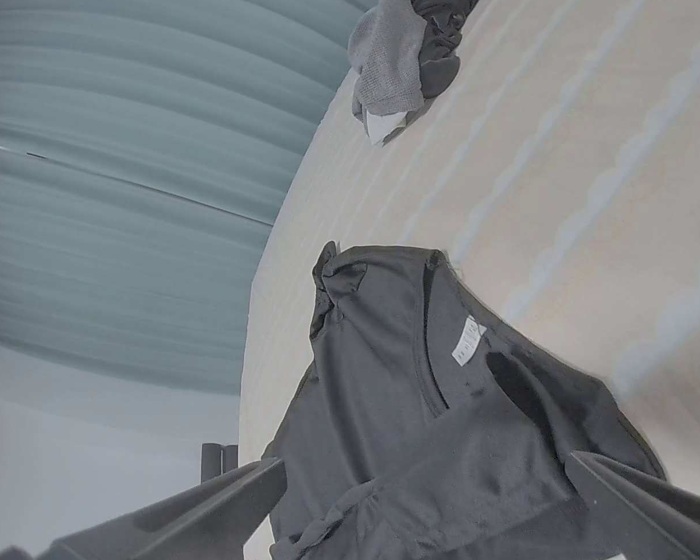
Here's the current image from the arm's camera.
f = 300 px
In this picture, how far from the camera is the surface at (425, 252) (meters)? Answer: Approx. 0.254 m.
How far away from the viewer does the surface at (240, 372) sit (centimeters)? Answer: Approx. 252.9 cm.
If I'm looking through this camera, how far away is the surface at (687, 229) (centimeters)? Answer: Approx. 8.0 cm.
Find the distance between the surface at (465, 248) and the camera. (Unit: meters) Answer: Approx. 0.220 m.
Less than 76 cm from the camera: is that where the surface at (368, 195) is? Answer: Yes.
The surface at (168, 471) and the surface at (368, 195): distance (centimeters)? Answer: Approx. 262.8 cm.
